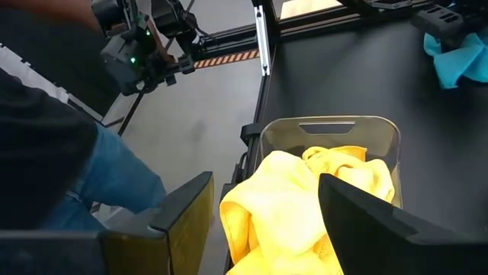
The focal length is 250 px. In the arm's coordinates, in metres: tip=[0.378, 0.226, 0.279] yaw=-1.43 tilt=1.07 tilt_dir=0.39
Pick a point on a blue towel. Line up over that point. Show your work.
Blue towel: at (463, 61)
Spot straight below the gripper: (329, 255)
Offset right in the image ≈ 0.231 m
Offset up in the image ≈ 0.255 m
Image right, in the arm's axes = (cos(yaw), sin(yaw)) = (cos(-1.43), sin(-1.43)) = (0.140, -0.990)
Image up, in the arm's axes = (-sin(yaw), cos(yaw)) = (0.990, 0.140)
Move = offset right × image right + offset up × image up = 0.231 × (0.140, -0.990) + 0.255 × (0.990, 0.140) = (0.285, -0.193) m
Goal = tip + move = (0.378, 0.226) + (0.285, -0.193) = (0.663, 0.033) m
Distance to move = √(0.285² + (-0.193)²) = 0.344 m
Lined up to begin with (within 0.02 m)? 0.344 ≥ 0.02, so no
